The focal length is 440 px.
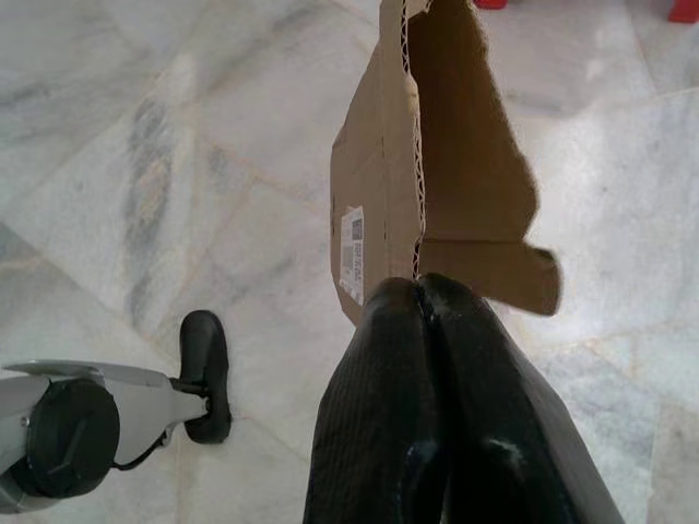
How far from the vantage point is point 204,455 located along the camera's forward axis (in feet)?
2.204

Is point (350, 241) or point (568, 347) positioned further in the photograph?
point (568, 347)

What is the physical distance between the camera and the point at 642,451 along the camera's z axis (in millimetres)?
599

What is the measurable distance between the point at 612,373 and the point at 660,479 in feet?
0.472

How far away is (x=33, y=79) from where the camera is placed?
820 mm

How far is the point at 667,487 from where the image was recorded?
590 mm

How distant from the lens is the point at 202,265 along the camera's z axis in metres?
0.704

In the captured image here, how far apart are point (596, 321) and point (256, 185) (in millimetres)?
546

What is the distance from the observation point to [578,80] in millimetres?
673

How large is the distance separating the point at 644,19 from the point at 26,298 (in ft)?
3.569

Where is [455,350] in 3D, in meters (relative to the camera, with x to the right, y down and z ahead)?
(0.016, 0.013, 0.065)

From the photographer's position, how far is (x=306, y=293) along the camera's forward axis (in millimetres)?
673

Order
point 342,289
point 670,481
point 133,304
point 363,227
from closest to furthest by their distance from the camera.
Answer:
point 363,227, point 342,289, point 670,481, point 133,304

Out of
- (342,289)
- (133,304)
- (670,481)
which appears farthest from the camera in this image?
(133,304)

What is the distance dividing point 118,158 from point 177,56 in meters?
0.204

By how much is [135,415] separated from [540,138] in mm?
646

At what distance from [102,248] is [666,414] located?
882 mm

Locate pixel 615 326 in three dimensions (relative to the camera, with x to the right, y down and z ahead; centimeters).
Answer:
(37.6, 9.2, 62.3)

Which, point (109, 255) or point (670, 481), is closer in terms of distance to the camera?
point (670, 481)

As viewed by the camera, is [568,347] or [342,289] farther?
[568,347]

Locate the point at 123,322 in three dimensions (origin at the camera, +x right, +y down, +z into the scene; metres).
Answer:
(-0.363, 0.099, 0.716)

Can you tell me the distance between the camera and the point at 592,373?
62.0 centimetres

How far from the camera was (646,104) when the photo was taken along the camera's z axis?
657 millimetres
